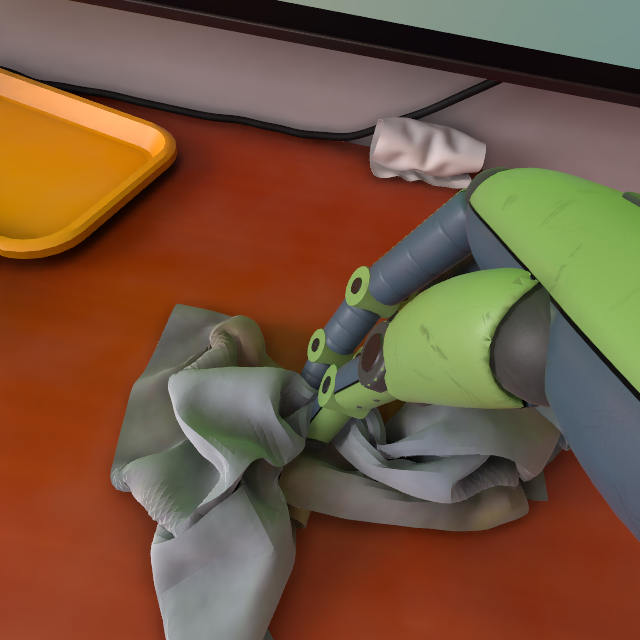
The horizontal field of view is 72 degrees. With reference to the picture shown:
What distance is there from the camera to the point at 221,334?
0.20 m

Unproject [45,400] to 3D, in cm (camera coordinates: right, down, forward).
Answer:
(-11.8, 3.4, 19.0)

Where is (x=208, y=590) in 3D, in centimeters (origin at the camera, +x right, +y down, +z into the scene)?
(-3.7, 9.0, 14.7)

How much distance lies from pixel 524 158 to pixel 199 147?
24.3 cm

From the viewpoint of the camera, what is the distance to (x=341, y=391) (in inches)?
6.06

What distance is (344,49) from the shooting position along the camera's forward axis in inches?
8.85

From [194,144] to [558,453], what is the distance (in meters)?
0.29

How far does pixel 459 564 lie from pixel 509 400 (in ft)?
0.39

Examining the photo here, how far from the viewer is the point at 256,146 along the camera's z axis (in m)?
0.33

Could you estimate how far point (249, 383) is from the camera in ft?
0.55

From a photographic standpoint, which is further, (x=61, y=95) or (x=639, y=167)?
(x=639, y=167)

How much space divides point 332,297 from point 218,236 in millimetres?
79

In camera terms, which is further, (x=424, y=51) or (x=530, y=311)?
(x=424, y=51)

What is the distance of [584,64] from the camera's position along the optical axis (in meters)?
0.22

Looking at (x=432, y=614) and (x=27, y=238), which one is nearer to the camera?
(x=432, y=614)

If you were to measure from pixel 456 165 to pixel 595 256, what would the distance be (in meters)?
0.27

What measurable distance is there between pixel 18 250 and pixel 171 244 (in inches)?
2.90

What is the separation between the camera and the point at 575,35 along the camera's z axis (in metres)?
0.21

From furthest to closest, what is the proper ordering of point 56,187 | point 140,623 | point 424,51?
point 56,187, point 424,51, point 140,623

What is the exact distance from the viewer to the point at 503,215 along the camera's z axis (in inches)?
3.75

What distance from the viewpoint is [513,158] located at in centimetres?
33.9

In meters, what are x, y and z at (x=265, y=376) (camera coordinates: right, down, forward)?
(-0.021, 0.022, 0.170)

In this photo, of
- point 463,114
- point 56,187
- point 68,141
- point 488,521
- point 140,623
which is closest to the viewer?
point 140,623
